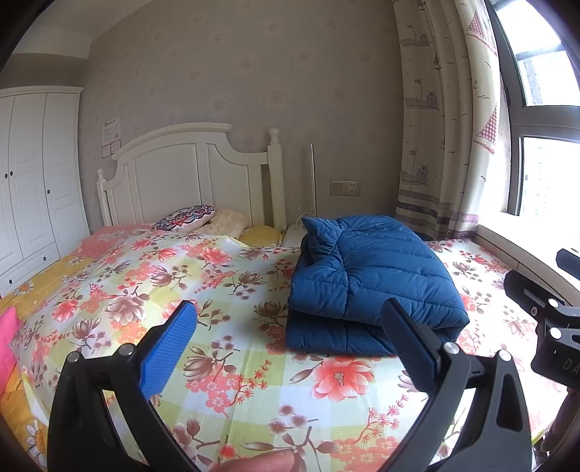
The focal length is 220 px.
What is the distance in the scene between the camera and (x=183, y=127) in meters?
1.049

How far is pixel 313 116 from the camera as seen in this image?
1.029 metres

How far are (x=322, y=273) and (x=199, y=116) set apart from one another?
1.229 metres

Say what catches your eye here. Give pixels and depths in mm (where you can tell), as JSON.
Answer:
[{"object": "white headboard", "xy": [181, 174], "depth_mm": 1154}, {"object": "blue quilted jacket", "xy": [373, 283], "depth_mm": 229}, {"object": "white wardrobe", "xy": [33, 174]}, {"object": "curtain", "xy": [442, 127]}, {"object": "floral bedsheet", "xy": [218, 291], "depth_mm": 405}]

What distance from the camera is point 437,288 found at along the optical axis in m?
0.221

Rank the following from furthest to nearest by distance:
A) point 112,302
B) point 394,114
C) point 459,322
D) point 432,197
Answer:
point 394,114 → point 432,197 → point 112,302 → point 459,322

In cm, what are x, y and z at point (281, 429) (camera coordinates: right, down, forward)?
(-0.8, 18.8, 16.1)

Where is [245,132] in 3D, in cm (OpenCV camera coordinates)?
(-23.0, -56.5, 108.6)

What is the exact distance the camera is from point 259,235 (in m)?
1.091

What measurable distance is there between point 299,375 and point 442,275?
22.1 centimetres

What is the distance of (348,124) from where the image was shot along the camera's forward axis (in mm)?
1026

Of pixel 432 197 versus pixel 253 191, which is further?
pixel 253 191

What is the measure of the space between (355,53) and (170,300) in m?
1.351

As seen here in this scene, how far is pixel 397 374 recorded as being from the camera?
8.10 inches

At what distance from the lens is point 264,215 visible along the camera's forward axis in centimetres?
120.8

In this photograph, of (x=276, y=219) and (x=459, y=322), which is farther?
(x=276, y=219)

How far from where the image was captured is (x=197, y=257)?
49.4cm
